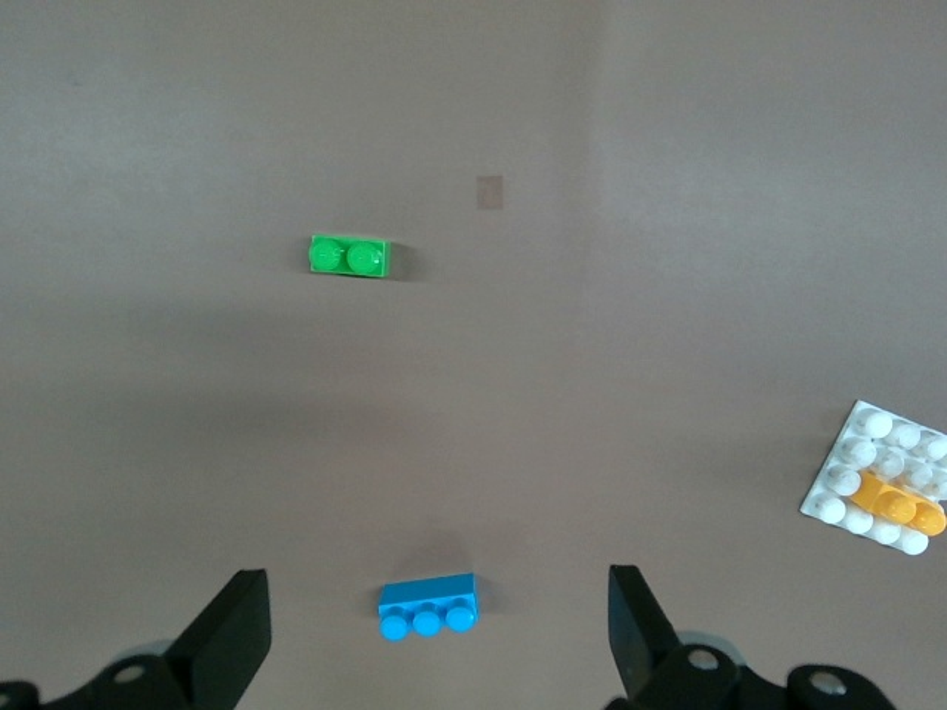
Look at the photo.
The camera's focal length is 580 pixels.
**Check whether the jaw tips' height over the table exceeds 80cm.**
No.

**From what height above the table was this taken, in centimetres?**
The camera is at 53.6cm.

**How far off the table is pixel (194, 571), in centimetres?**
It's 0.0cm up.

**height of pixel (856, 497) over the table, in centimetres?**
It's 2.0cm up.

